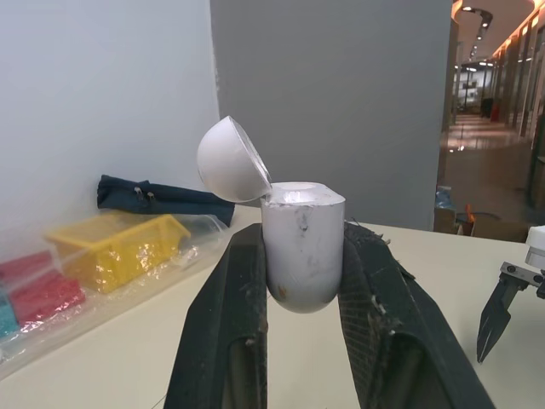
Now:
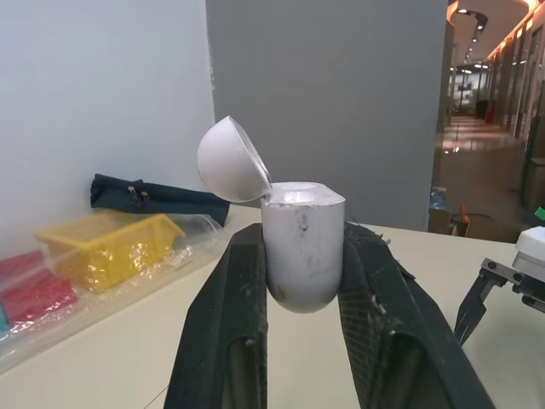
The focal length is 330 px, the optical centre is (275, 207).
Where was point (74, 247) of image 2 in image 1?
[82, 248]
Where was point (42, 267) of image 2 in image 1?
[50, 268]
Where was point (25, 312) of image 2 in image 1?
[34, 312]
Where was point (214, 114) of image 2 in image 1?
[219, 114]
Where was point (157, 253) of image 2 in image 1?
[163, 253]
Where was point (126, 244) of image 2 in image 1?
[133, 245]
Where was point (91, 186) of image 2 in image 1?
[98, 187]
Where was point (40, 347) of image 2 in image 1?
[50, 346]
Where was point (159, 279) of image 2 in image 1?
[166, 279]
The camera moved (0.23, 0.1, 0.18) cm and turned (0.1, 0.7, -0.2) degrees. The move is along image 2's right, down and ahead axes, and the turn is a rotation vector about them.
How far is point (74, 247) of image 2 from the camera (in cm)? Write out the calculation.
In image 1: (82, 248)
Lens distortion: small
With the camera's turn undone = (82, 248) rotated by (-0.1, -0.7, 0.2) degrees = (76, 248)
Shift in x = 76 − 74 = 2 px, too small to triangulate
Depth by eye ≈ 46.2 cm
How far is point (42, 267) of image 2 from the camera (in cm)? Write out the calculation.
In image 1: (50, 268)
Lens distortion: small
With the camera's turn undone = (50, 268) rotated by (-0.1, -0.7, 0.2) degrees = (44, 268)
Shift in x = 44 − 42 = 2 px, too small to triangulate
Depth by eye ≈ 44.5 cm
